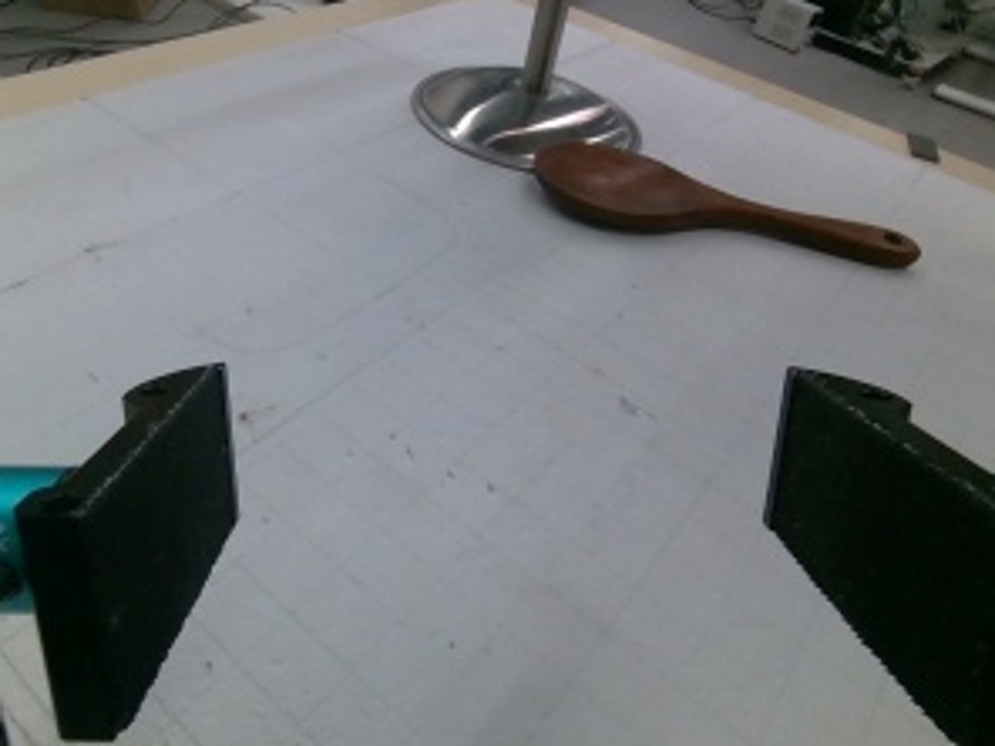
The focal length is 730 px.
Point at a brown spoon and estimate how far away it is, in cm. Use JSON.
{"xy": [707, 206], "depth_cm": 39.0}
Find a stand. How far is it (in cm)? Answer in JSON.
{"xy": [526, 112], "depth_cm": 45.0}
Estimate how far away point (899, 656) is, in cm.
7.9
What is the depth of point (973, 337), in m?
0.361
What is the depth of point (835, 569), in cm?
9.0
